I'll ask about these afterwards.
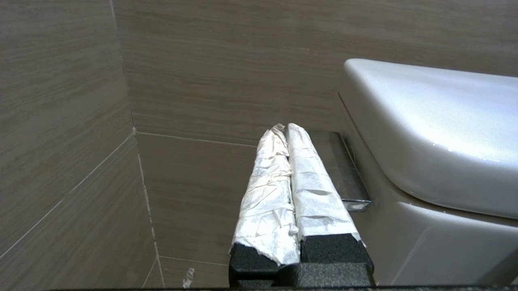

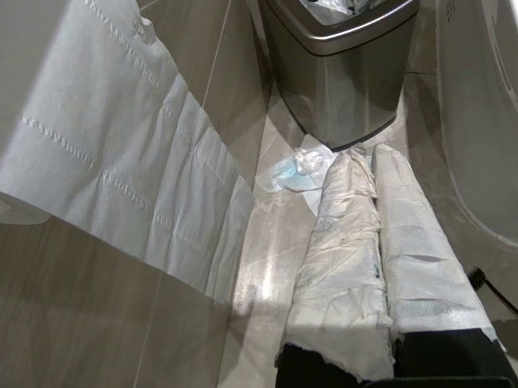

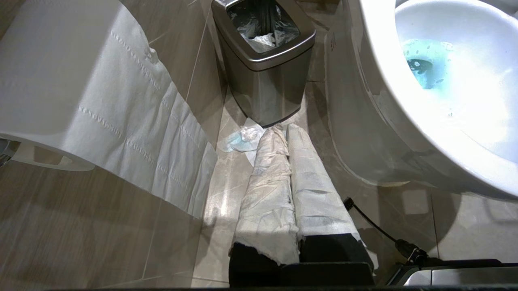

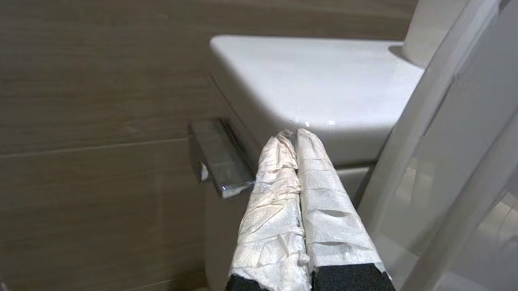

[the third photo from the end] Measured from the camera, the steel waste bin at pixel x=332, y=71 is 24.1 inches away.
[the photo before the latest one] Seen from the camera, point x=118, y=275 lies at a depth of 14.1 inches.
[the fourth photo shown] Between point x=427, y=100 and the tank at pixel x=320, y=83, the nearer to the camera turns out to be point x=427, y=100.
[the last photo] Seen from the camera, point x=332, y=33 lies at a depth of 19.9 inches.
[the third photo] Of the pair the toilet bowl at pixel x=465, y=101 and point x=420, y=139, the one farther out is the toilet bowl at pixel x=465, y=101.
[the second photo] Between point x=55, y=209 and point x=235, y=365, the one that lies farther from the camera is point x=235, y=365.
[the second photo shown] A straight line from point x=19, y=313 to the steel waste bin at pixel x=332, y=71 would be 18.5 inches long.
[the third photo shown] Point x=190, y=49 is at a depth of 21.6 inches.
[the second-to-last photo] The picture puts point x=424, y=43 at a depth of 23.1 inches.
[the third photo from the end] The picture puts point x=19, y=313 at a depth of 12.0 inches.
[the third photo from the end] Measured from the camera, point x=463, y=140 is 24.2 inches away.
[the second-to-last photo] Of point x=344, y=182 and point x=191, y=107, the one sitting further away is point x=344, y=182.
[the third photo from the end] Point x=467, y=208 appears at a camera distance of 28.1 inches.
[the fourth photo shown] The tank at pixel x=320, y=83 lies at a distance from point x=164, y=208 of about 15.5 inches.
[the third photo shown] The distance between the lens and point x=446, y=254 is 25.7 inches.
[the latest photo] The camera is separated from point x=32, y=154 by 16.5 inches.
